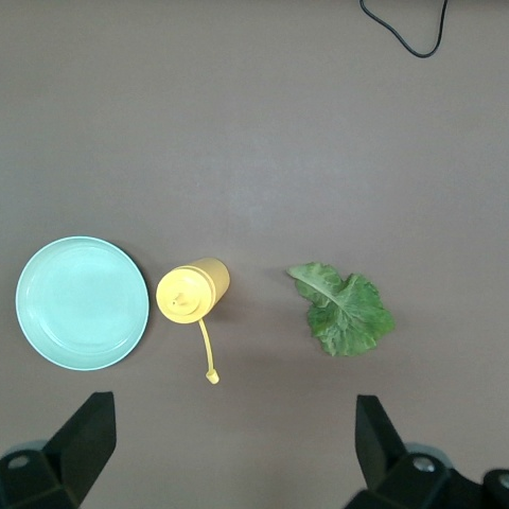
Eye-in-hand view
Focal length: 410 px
How far should the hand move laterally to line up with the yellow squeeze bottle at pixel 190,291? No need to be exact. 7 cm left
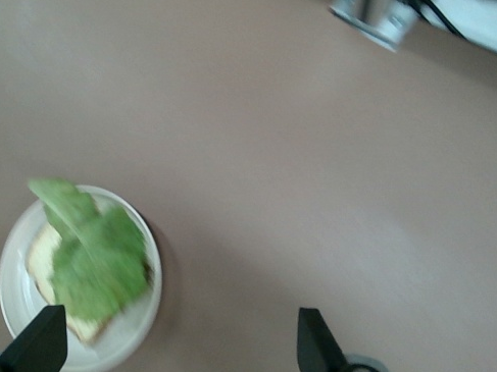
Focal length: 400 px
How far should the hand move laterally to line up with the bread slice at pixel 47,241? No need to be exact. 18 cm left
